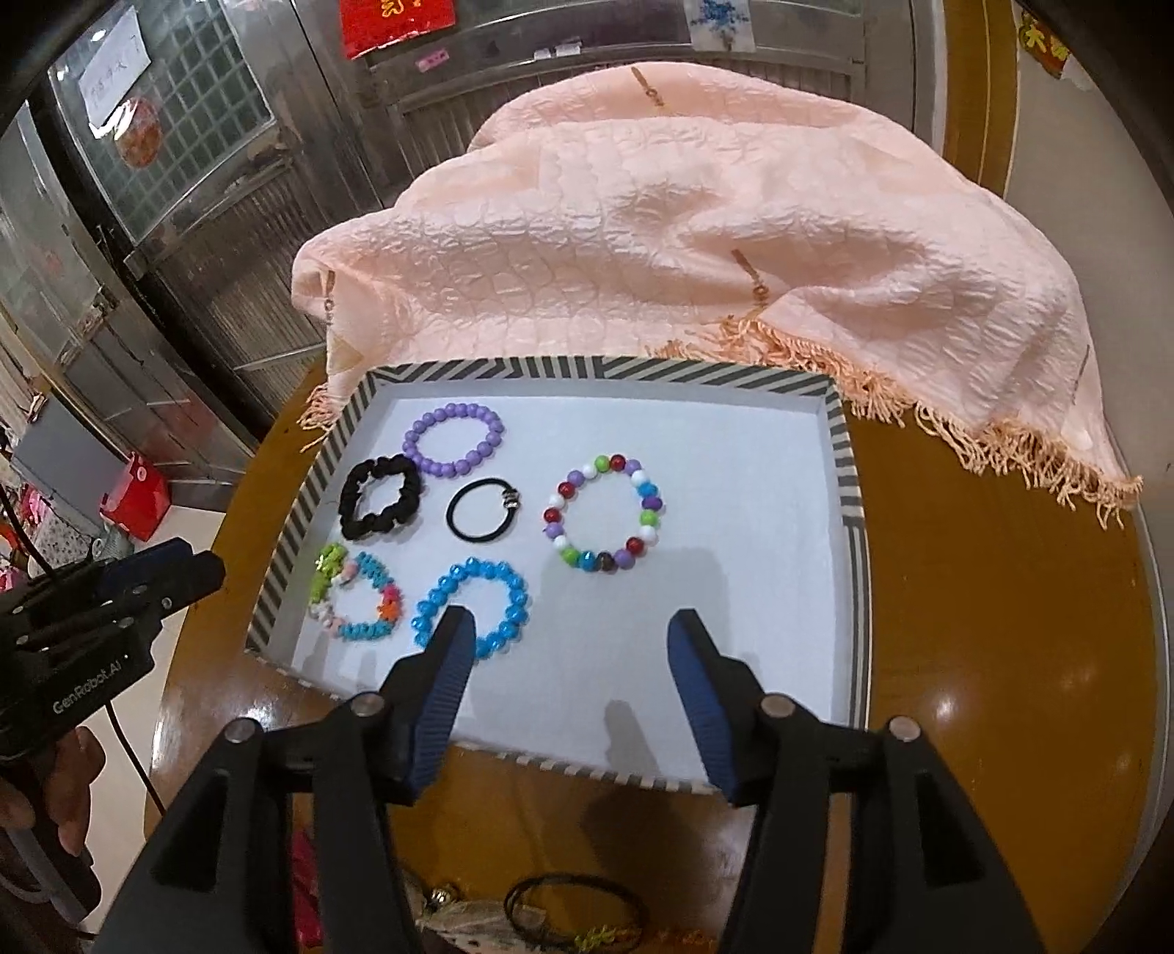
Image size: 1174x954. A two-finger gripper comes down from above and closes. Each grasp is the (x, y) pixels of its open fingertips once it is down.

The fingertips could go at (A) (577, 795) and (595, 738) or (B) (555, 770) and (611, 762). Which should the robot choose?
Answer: A

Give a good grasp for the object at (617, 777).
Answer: [[577, 793], [589, 740]]

